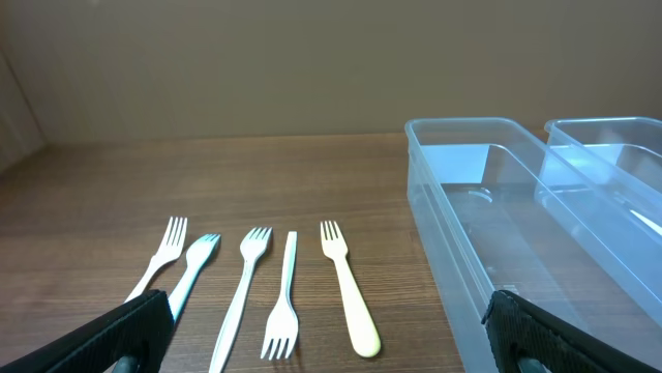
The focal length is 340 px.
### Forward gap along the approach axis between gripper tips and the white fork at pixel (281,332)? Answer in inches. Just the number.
4.9

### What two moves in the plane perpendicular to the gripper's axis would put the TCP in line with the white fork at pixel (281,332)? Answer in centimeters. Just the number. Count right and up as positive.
[-4.1, -15.6]

